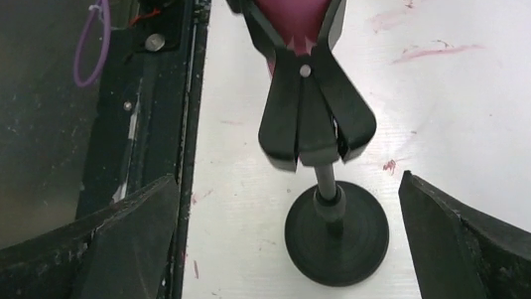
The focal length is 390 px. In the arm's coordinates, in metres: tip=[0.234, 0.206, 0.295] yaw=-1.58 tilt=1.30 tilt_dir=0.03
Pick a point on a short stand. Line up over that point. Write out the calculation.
Short stand: at (335, 235)
Where the gripper would land: (288, 185)
Gap right in the picture ~ 0.002 m
Gap up in the picture ~ 0.027 m (measured parallel to the ground, though from here the point appears below the landing spot)
Picture right, in the arm's axes = (cos(yaw), sin(yaw)) = (cos(-1.58), sin(-1.58)) = (-0.009, -1.000)
Picture up, in the arm's axes = (-sin(yaw), cos(yaw)) = (1.000, -0.009)
Move = gap right * picture right + gap up * picture up = 0.002 * (-0.009, -1.000) + 0.027 * (1.000, -0.009) = (0.027, -0.002) m
Goal = tip + move = (0.234, 0.206) + (0.027, -0.002) = (0.261, 0.204) m
Length of the move = sqrt(0.027**2 + (-0.002)**2) = 0.027 m
Lined up before moving (within 0.02 m)? 0.027 >= 0.02, so no
